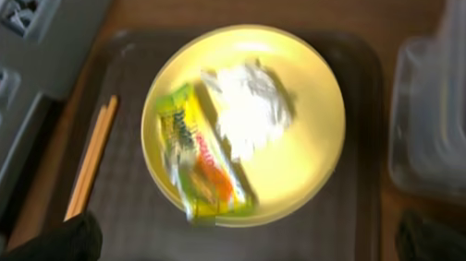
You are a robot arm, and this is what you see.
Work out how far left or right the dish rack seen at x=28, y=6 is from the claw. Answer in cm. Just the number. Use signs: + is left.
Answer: +20.5
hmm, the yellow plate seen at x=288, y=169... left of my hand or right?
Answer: right
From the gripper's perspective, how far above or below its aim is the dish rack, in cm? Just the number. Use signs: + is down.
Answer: -5.8
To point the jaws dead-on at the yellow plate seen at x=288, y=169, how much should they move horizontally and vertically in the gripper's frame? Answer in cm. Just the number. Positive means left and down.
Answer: (-4.1, +7.6)
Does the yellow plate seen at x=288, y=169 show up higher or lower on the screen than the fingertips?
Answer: higher
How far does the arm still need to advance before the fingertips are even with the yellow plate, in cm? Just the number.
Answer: 15.8
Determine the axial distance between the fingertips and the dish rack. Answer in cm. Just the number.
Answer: 23.0
